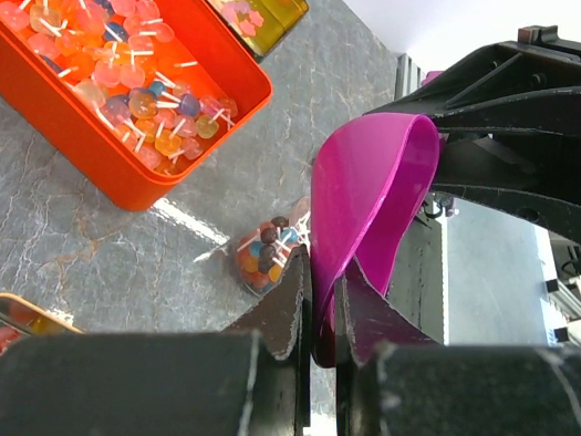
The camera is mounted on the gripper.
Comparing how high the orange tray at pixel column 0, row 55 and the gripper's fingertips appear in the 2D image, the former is higher.
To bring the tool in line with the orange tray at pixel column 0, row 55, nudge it left.
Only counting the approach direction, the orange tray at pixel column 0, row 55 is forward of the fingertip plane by 171 mm.
